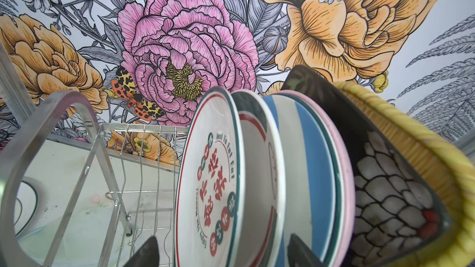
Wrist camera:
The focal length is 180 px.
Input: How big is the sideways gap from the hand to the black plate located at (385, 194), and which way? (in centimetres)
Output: 11.5 centimeters to the right
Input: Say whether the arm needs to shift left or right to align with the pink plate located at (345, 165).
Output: right
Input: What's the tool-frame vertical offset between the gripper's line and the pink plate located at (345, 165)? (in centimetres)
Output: 1.8 centimeters up
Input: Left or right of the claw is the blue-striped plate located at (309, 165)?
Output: right
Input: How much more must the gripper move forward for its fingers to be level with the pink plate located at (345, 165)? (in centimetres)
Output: 4.0 centimeters
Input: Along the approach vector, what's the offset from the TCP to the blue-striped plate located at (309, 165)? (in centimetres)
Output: 5.2 centimeters
